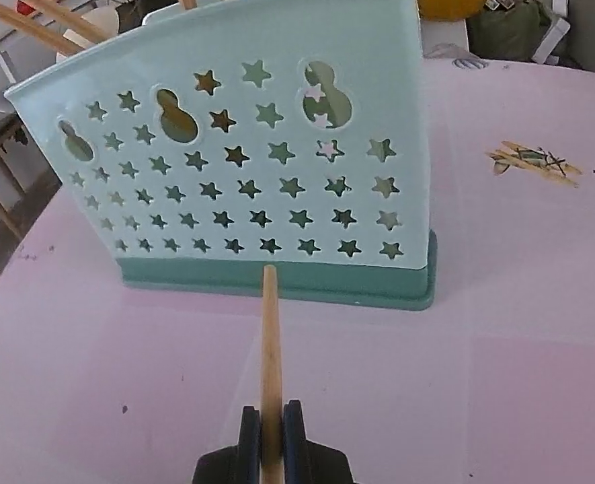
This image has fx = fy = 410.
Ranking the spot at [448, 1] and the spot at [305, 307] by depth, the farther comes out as the spot at [448, 1].
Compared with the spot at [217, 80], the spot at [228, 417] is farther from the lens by 3.1 cm.
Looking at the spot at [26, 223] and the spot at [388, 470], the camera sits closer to the spot at [388, 470].
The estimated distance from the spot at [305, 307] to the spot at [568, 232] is 15.9 cm.
